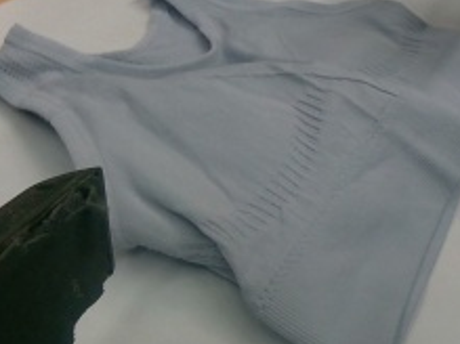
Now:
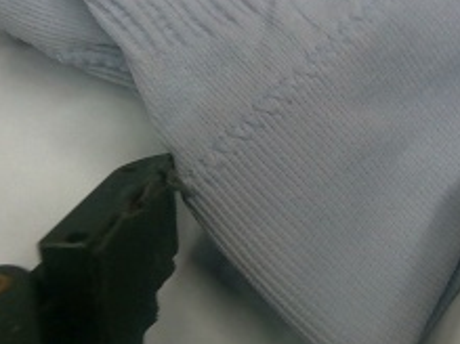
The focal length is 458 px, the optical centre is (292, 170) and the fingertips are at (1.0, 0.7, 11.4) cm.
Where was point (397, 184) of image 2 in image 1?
[360, 286]
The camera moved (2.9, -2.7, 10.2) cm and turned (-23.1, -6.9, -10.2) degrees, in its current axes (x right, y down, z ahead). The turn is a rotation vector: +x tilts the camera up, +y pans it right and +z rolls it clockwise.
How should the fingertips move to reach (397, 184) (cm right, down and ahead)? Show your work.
Same point in image 1: (360, 286)
Lens distortion: small
With the camera's turn undone = (360, 286) rotated by (23.1, 6.9, 10.2) degrees = (410, 115)
Parallax in y = 115 - 184 = -69 px
Pixels from centre = 115 - 170 = -55 px
Depth = (focal length * move down - pixels from centre * move ahead) / parallax = (458 * (-2.7) - (-55) * 10.2) / (-69) = (-1236.6 - (-561)) / (-69) = -675.6 / (-69) = 9.8 cm
Right of the camera = (x - centre x) * depth / focal length = (397 - 292) * 9.8 / 458 = 2.2 cm
Down from the camera = (y - centre y) * depth / focal length = (184 - 170) * 9.8 / 458 = 0.3 cm
Offset = (right, down, depth) - fingertips = (2.2, 0.3, 9.8) - (1.0, 0.7, 11.4) = (1.2, -0.4, -1.6) cm
Is that point where the fingertips would close? yes
